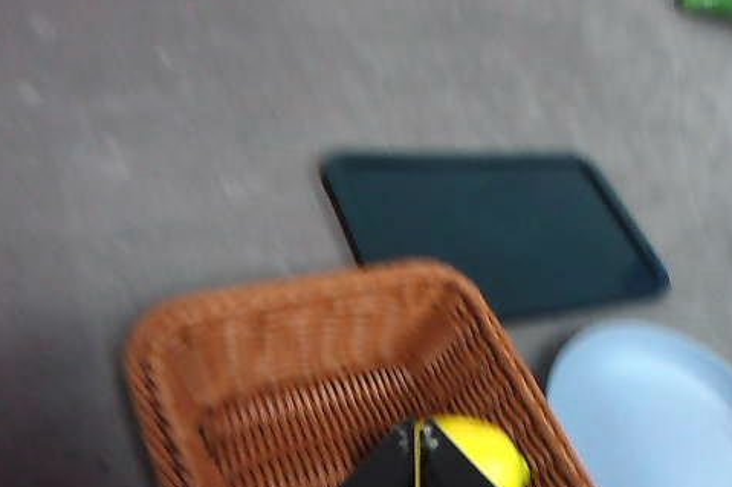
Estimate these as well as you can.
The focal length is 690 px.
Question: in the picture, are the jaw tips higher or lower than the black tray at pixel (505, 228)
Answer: Lower

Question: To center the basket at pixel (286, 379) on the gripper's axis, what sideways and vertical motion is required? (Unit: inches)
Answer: left by 2.9; down by 4.0

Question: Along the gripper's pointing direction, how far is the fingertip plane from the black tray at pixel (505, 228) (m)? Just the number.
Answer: 0.413

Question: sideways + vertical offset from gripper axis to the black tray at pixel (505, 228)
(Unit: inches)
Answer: right by 2.7; down by 2.5

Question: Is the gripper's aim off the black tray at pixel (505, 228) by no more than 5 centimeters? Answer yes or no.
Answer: No

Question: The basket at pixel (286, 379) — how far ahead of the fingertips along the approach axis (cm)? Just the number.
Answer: 23.1

